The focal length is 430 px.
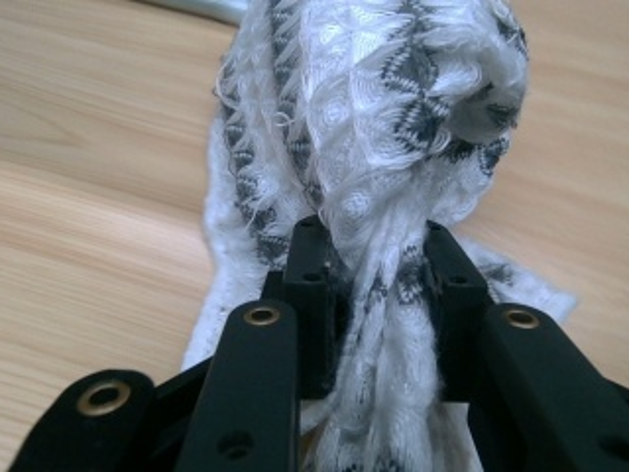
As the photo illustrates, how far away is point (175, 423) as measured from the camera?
0.07 meters

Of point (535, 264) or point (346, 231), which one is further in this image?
point (535, 264)

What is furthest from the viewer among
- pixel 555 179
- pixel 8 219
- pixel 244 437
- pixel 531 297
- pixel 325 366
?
pixel 555 179

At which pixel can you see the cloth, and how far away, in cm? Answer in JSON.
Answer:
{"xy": [378, 118], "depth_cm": 7.6}

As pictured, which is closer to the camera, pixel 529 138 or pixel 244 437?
pixel 244 437

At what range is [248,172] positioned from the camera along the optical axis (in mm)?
108

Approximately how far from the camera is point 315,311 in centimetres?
7.5

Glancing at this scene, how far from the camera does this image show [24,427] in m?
0.11

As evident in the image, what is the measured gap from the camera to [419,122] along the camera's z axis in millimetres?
76

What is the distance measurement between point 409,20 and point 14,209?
0.13 metres

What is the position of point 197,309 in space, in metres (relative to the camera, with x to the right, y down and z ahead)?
(-0.033, 0.021, 0.121)

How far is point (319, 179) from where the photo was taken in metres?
0.08

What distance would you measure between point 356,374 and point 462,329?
0.068 feet

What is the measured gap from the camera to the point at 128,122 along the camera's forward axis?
157 mm

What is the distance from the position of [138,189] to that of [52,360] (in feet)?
0.19

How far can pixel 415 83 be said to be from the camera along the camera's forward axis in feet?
0.25

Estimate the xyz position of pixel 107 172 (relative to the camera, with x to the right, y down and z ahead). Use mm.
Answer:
(-70, -22, 147)
